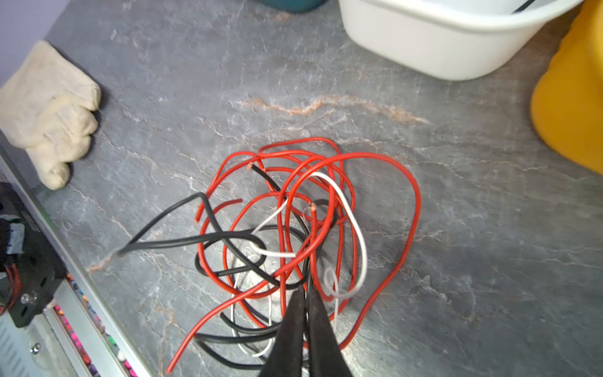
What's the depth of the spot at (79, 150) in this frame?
10.3 inches
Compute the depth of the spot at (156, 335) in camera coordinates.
7.7 inches
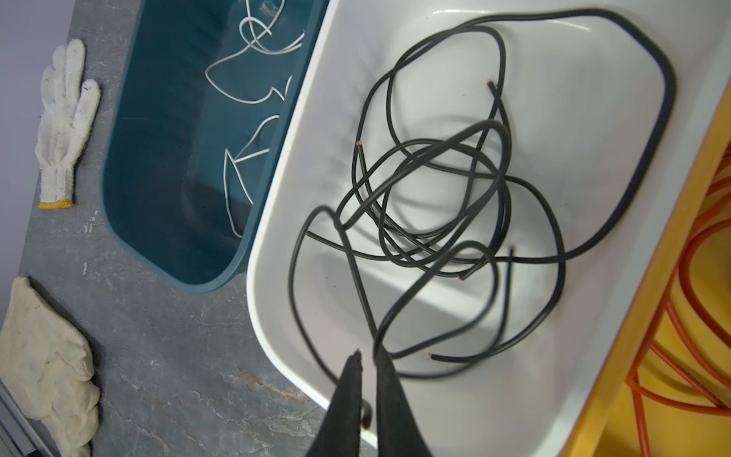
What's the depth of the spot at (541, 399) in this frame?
4.4 inches
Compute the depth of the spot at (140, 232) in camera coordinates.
8.4 inches
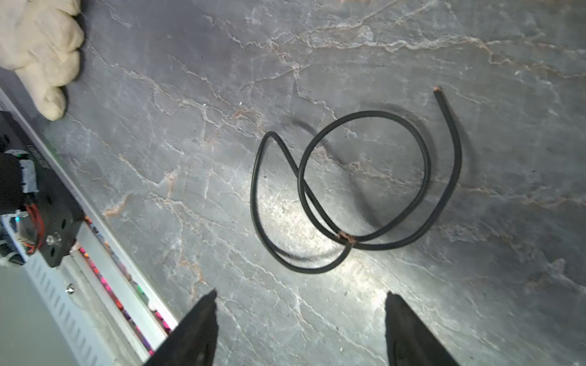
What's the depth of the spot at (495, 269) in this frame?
5.4 inches
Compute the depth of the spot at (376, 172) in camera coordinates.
6.1 inches
